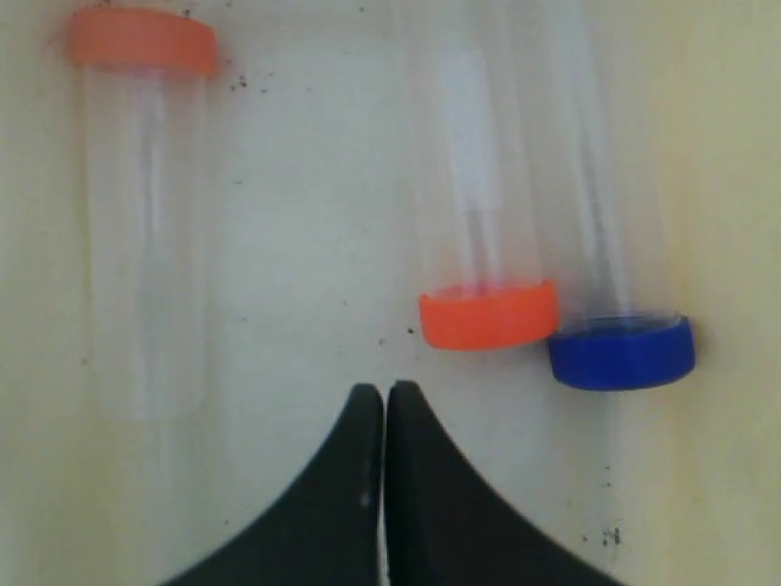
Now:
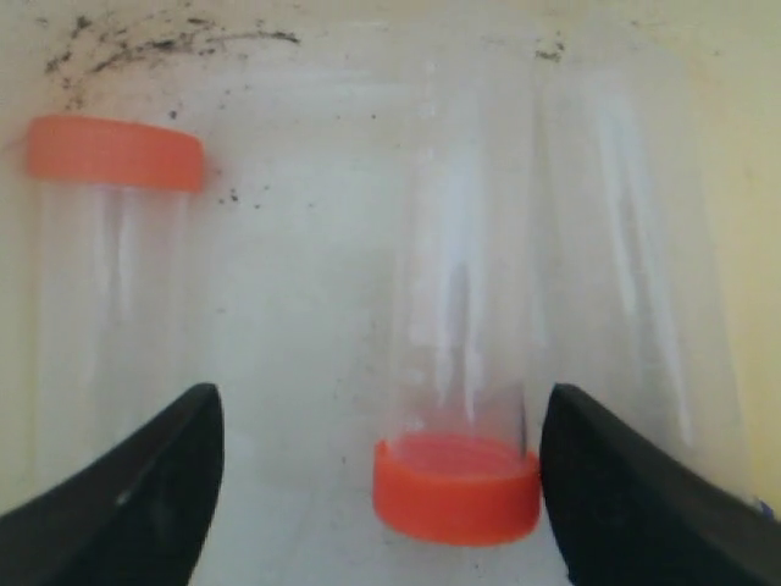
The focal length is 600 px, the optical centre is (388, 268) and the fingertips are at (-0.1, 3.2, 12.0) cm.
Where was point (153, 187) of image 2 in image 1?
[177, 69]
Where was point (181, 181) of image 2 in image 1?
[199, 64]
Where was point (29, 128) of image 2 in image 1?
[70, 20]
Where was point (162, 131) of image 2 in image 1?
[183, 19]
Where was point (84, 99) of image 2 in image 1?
[112, 1]
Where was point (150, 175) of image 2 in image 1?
[174, 58]
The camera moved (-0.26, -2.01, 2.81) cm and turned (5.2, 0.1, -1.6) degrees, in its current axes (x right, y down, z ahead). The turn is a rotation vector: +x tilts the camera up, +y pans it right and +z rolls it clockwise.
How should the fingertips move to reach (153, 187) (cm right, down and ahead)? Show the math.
Match in image 1: (177, 69)
Lens distortion: small
Corrected for the turn = (177, 69) rotated by (-5.2, -0.1, 1.6) degrees = (186, 122)
Parallax in y = 122 − 187 = -65 px
Pixels from centre = 122 − 268 = -146 px
Depth = (focal length × move down − pixels from centre × move ahead) / parallax = (600 × (-2.01) − (-146) × 2.81) / (-65) = (-1206 − (-410.26)) / (-65) = -795.74 / (-65) = 12.2 cm
Right of the camera = (x − centre x) × depth / focal length = (153 − 388) × 12.2 / 600 = -4.8 cm
Down from the camera = (y − centre y) × depth / focal length = (187 − 268) × 12.2 / 600 = -1.6 cm
From the fingertips = (right, down, depth) − fingertips = (-4.8, -1.6, 12.2) − (-0.1, 3.2, 12.0) = (-4.7, -4.8, 0.2) cm
Would the fingertips close on that exact spot? no
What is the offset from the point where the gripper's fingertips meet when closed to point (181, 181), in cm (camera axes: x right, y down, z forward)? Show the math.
Match in image 1: (199, 64)
Lens distortion: small
Corrected for the turn = (199, 64) rotated by (-5.2, -0.1, 1.6) degrees = (208, 118)
Parallax in y = 118 − 181 = -63 px
Pixels from centre = 118 − 268 = -150 px
Depth = (focal length × move down − pixels from centre × move ahead) / parallax = (600 × (-2.01) − (-150) × 2.81) / (-63) = (-1206 − (-421.5)) / (-63) = -784.5 / (-63) = 12.5 cm
Right of the camera = (x − centre x) × depth / focal length = (181 − 388) × 12.5 / 600 = -4.3 cm
Down from the camera = (y − centre y) × depth / focal length = (181 − 268) × 12.5 / 600 = -1.8 cm
From the fingertips = (right, down, depth) − fingertips = (-4.3, -1.8, 12.5) − (-0.1, 3.2, 12.0) = (-4.2, -5.0, 0.5) cm
Would the fingertips close on that exact spot? no
